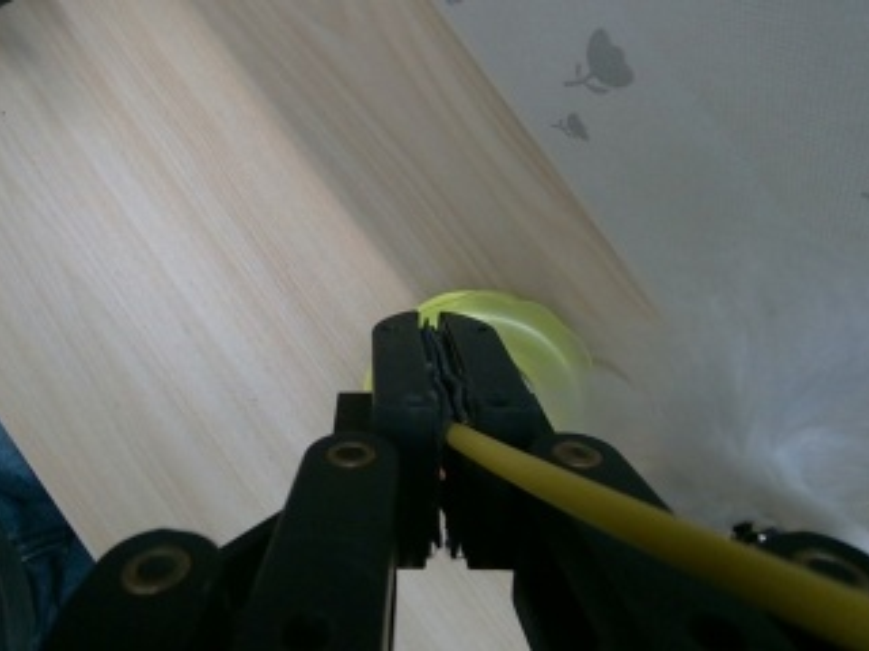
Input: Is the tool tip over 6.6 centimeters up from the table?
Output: Yes
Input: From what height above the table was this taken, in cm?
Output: 26.6
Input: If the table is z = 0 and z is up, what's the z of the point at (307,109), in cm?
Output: 0.0
